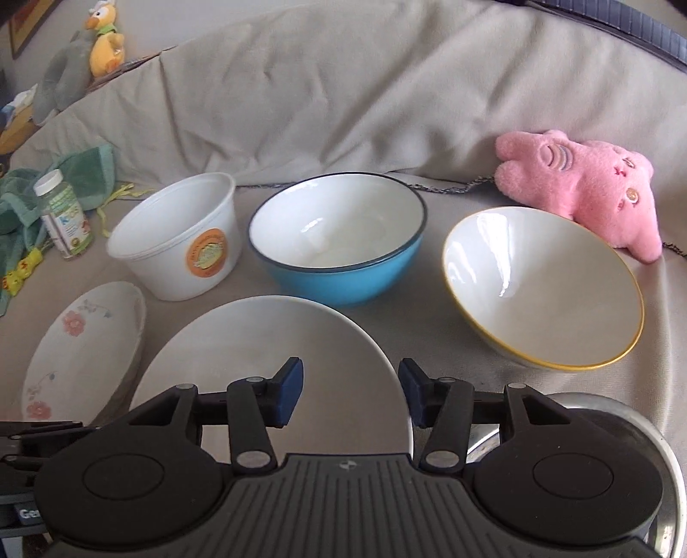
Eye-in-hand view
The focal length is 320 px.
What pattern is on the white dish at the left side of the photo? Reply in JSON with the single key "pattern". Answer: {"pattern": "pink flowers"}
From where this photo was taken, how far away is the blue bowl seen at x=339, y=241 in cm? Just the number. Answer: 29.6
How far are the blue bowl seen at x=339, y=241 and the white plastic tub seen at x=180, y=241 from each other in cm? Just the number. Answer: 14.3
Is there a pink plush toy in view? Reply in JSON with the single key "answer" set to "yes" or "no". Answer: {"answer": "yes"}
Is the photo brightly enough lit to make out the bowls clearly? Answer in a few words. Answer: Yes, clearly lit
Pixel x=342, y=98 closer than 30 centimeters to the lens? Answer: no
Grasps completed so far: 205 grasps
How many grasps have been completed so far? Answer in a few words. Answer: 205 grasps
